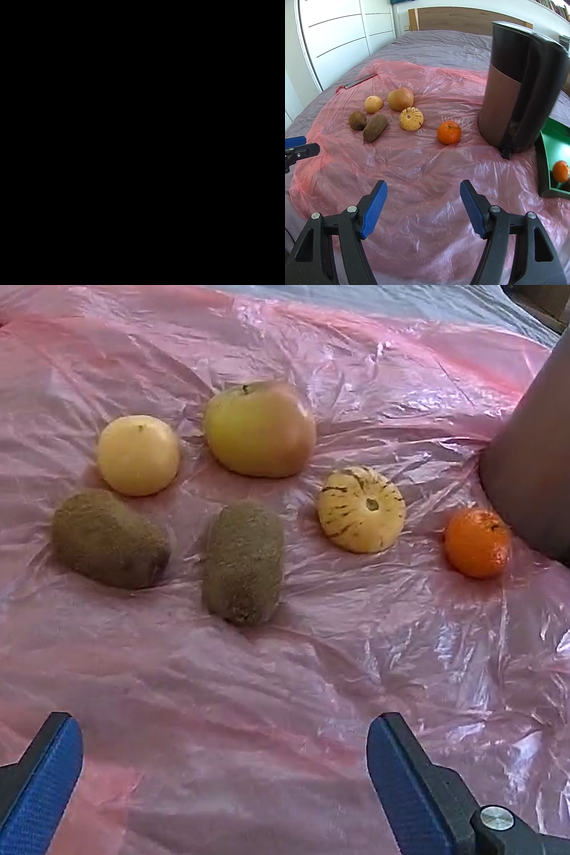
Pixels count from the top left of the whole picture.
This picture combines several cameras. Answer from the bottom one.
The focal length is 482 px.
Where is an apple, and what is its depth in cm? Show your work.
Position in the image: (259, 430)
Endpoints: (202, 429), (316, 429)
Size in pixels = 316 - 202 = 114 px
True size ≈ 7.3 cm
Depth = focal length · true size / size in pixels = 482 · 7.3 / 114 = 30.9 cm
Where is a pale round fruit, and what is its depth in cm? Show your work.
Position in the image: (138, 455)
Endpoints: (95, 455), (181, 455)
Size in pixels = 181 - 95 = 86 px
True size ≈ 5.2 cm
Depth = focal length · true size / size in pixels = 482 · 5.2 / 86 = 29.1 cm
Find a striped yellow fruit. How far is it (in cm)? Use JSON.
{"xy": [362, 510], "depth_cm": 26.6}
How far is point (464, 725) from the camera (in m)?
0.213
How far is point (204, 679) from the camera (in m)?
0.215
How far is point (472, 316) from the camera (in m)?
0.620
